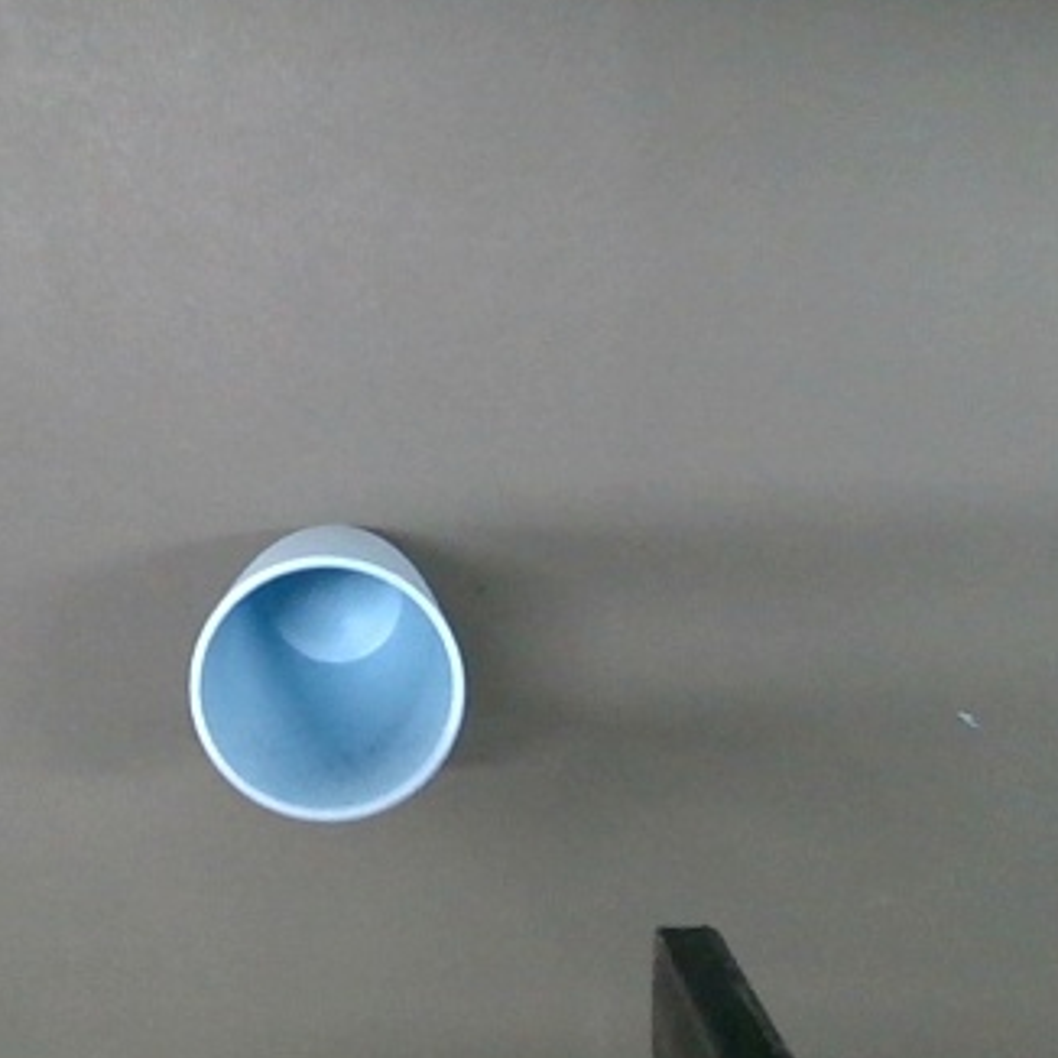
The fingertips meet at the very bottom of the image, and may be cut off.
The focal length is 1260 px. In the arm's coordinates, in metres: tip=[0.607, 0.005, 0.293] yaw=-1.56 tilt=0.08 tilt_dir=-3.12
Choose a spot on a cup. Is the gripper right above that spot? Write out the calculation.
Cup: at (332, 679)
Spot straight below the gripper: (341, 575)
Offset right in the image ≈ -0.003 m
Offset up in the image ≈ -0.035 m
Image right, in the arm's axes = (cos(yaw), sin(yaw)) = (cos(-1.56), sin(-1.56)) = (0.011, -1.000)
Image up, in the arm's axes = (-sin(yaw), cos(yaw)) = (1.000, 0.011)
Move = offset right × image right + offset up × image up = -0.003 × (0.011, -1.000) + (-0.035) × (1.000, 0.011) = (-0.035, 0.003) m
Goal = tip + move = (0.607, 0.005) + (-0.035, 0.003) = (0.572, 0.008) m
Distance to move = √((-0.035)² + 0.003²) = 0.035 m
Lined up (within 0.02 m)? 0.035 ≥ 0.02, so no
